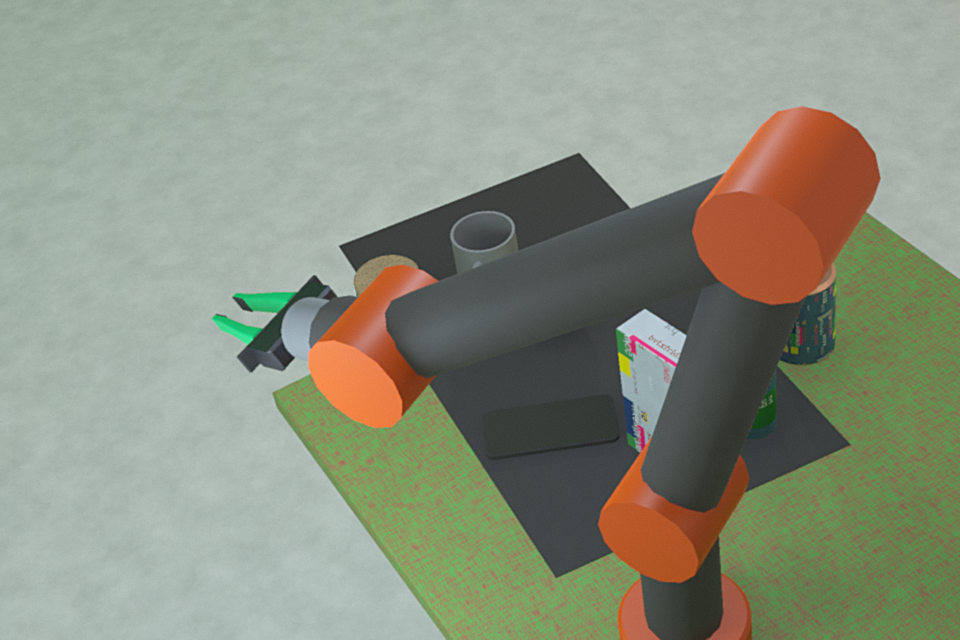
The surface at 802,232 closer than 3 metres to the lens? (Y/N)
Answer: Y
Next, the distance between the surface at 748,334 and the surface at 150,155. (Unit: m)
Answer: Around 2.61 metres, point to point.
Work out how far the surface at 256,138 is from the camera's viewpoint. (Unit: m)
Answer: The depth is 3.56 metres.
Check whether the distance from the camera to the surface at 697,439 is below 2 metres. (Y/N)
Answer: Y
